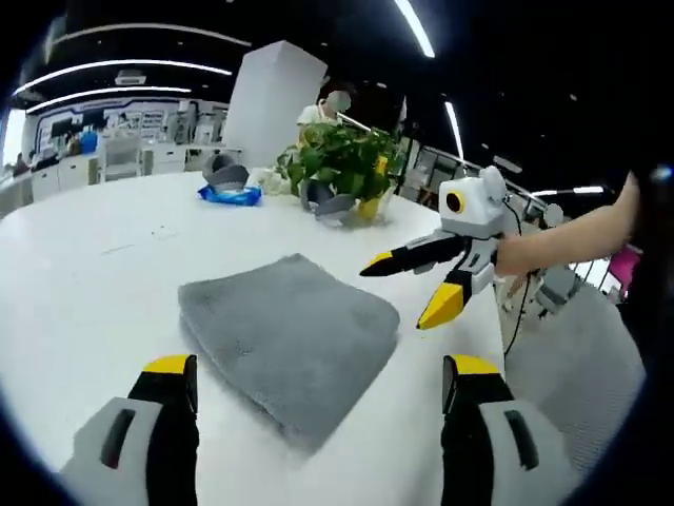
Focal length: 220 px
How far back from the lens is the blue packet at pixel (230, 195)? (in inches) 20.8 in
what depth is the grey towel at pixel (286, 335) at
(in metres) 0.199 m
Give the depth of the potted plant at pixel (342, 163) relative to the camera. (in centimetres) 59.4 cm
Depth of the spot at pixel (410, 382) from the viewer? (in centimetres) 19.7 cm
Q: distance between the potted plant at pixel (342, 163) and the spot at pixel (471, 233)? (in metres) 0.462 m
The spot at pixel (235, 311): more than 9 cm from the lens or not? yes
